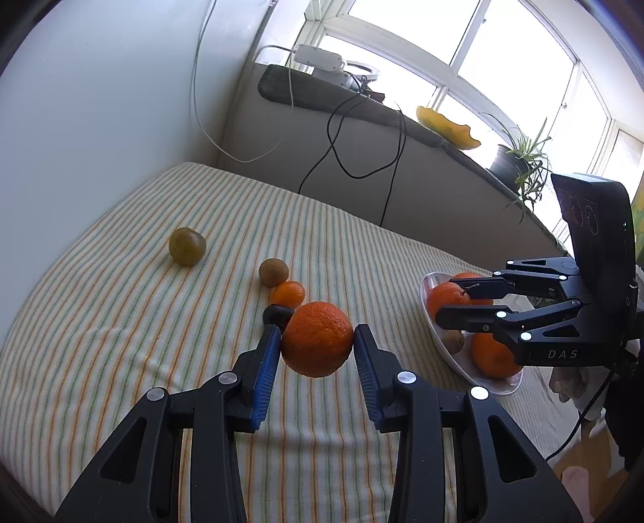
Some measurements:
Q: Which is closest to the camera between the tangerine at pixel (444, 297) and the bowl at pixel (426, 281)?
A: the tangerine
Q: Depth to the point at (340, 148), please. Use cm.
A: 47.7 centimetres
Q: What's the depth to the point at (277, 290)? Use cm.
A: 19.6 centimetres
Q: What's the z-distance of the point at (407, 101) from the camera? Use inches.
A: 39.9 inches
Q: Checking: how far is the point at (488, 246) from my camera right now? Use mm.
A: 618 millimetres
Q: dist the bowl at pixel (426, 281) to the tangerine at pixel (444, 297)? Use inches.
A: 4.0 inches
